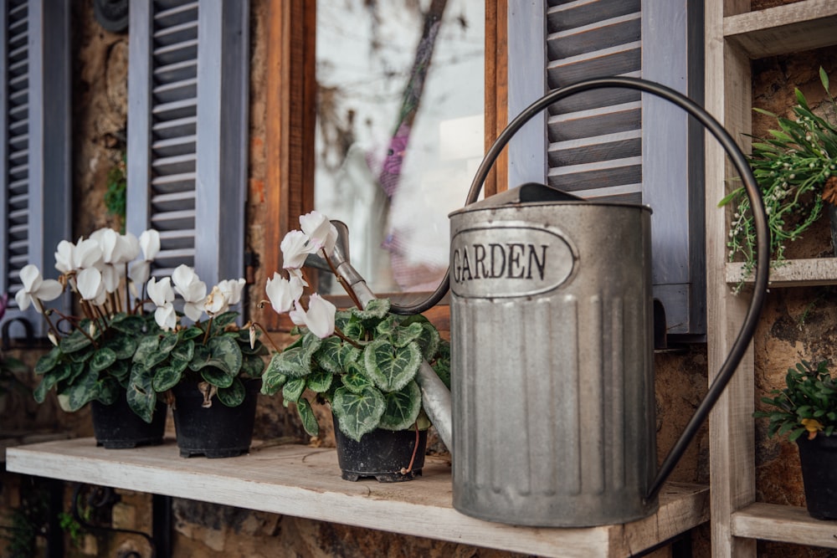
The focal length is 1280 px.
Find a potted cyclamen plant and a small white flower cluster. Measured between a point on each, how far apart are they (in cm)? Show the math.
Potted cyclamen plant: at (352, 365), depth ≈ 120.2 cm
Small white flower cluster: at (91, 267), depth ≈ 145.3 cm
Gap across the image ≈ 32.3 cm
Depth gap = 145.3 − 120.2 = 25.1 cm
Straight-line distance = √(gap across the image² + depth gap²) = √(32.3² + 25.1²) = 40.9 cm
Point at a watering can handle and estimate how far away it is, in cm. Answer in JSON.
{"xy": [756, 211], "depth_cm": 102.2}
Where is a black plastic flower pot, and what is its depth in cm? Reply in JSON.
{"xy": [381, 454], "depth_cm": 121.6}
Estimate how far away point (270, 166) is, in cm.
157.8
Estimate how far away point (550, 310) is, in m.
1.045
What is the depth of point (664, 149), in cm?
119.9
